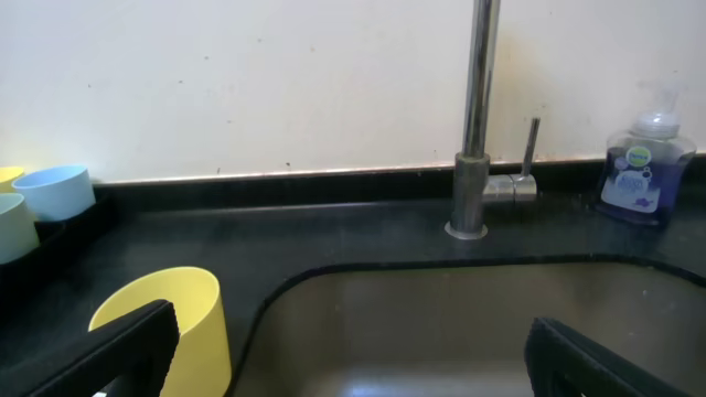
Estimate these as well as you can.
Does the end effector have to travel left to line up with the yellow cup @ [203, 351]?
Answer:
Yes
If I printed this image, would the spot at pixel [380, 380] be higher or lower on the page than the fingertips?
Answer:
Lower
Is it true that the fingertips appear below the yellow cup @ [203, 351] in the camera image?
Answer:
No
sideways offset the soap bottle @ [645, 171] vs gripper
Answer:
Right by 10.9 inches
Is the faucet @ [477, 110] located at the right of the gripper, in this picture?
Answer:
Yes
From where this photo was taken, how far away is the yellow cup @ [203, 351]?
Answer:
9.1 inches
